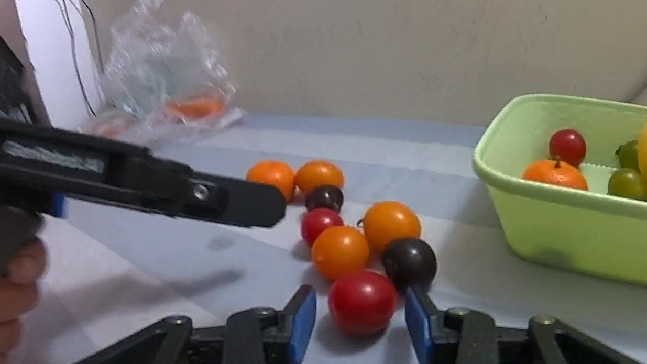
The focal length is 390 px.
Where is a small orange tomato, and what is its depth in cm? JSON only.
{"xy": [340, 250], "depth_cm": 19.4}
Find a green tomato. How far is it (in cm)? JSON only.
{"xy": [625, 184], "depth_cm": 20.9}
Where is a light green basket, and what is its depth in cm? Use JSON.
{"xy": [593, 233], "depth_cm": 15.4}
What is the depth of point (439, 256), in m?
0.215
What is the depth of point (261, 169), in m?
0.279
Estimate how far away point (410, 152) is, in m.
0.344
